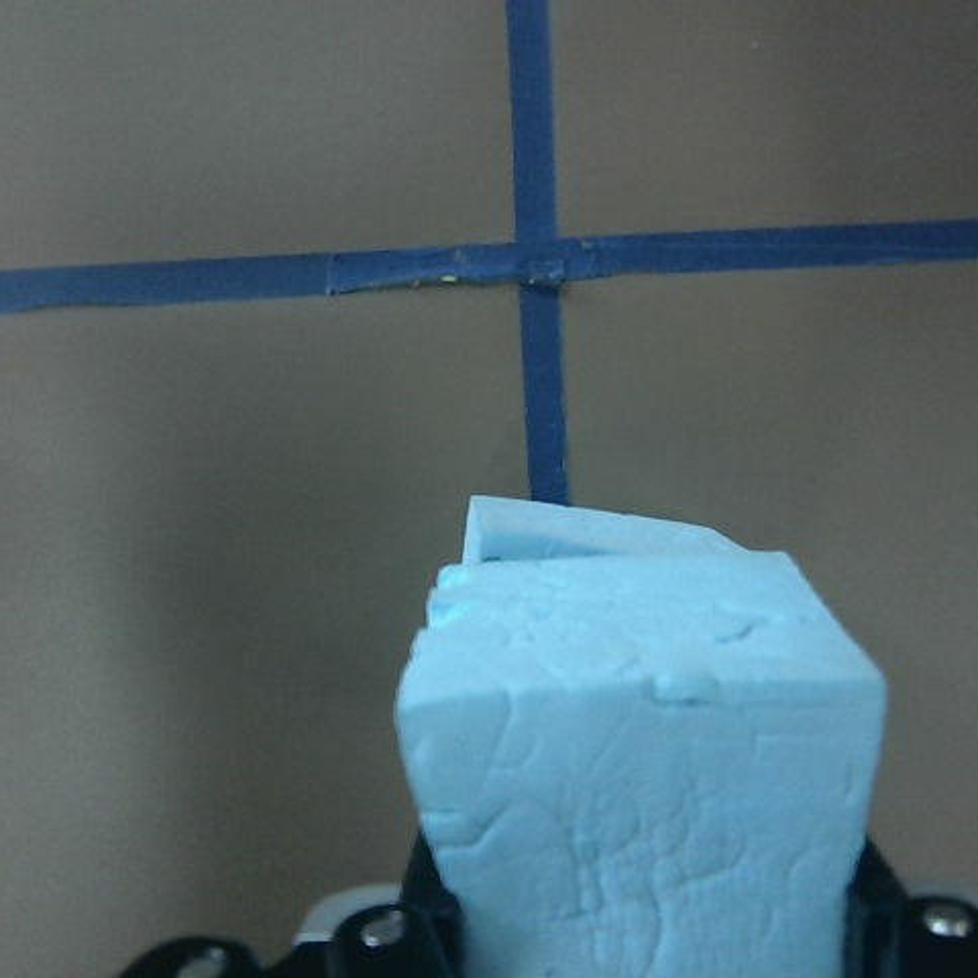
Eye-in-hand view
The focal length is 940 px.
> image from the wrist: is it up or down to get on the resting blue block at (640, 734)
up
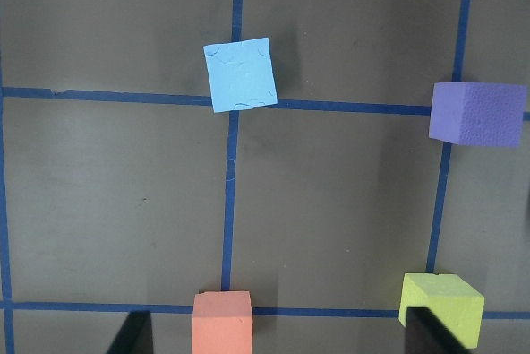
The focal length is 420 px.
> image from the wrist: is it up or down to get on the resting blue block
up
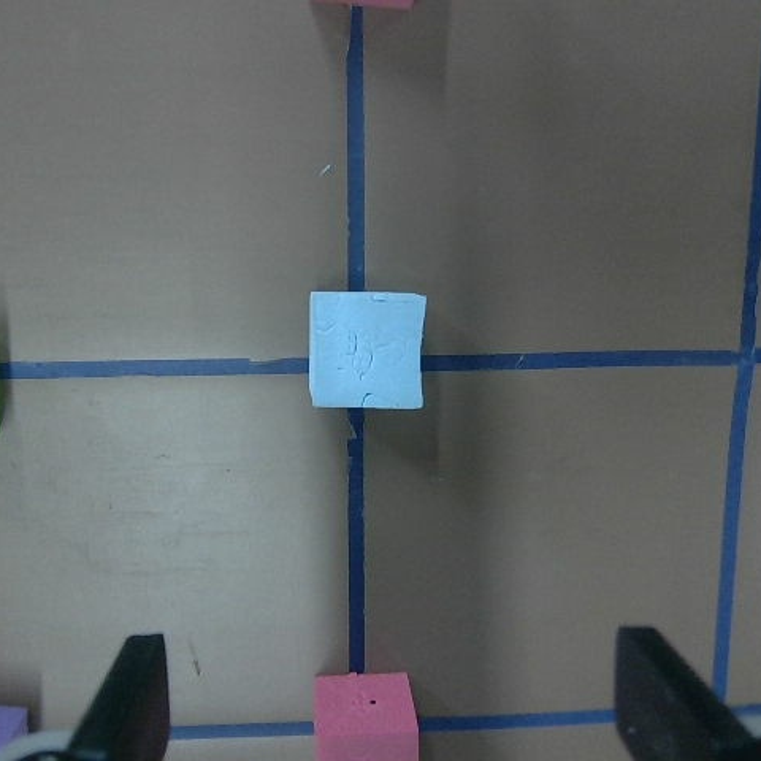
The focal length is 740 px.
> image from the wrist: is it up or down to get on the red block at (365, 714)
down
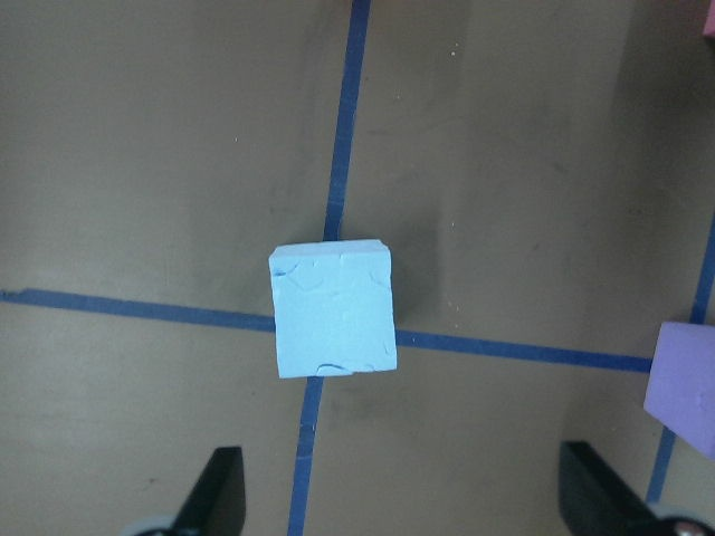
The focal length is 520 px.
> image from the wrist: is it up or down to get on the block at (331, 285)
up
